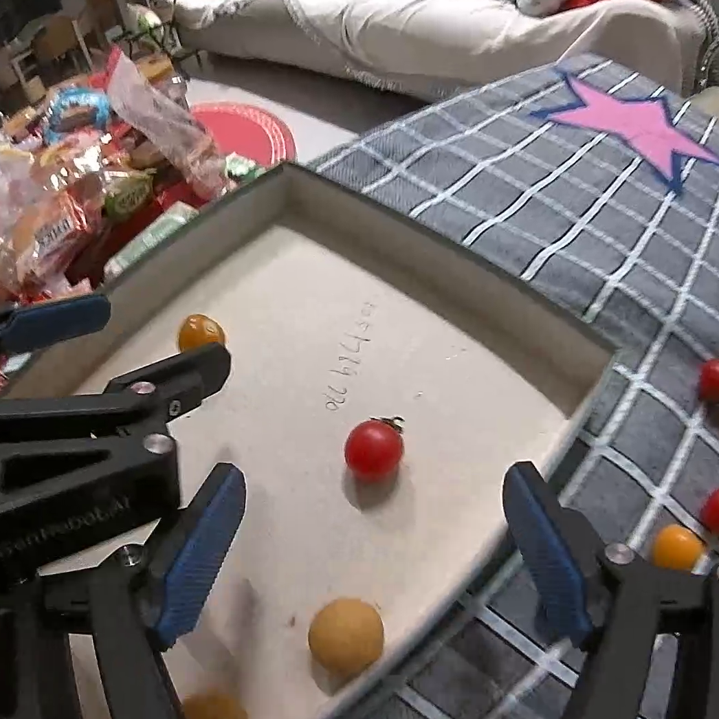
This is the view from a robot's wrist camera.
[request] After rotating the image 180 degrees, would the red cherry tomato near [373, 447] be shown lower than the brownish-yellow round fruit near [346, 630]?
[reply] yes
[request] If the arm reached for the image centre instead of the grey checked cloth near [705, 270], which way would it be off from the grey checked cloth near [705, 270], left or right?
[reply] left
[request] Suppose the lens faces south horizontally: is the grey checked cloth near [705, 270] more to the east or west of the image centre?
[reply] west
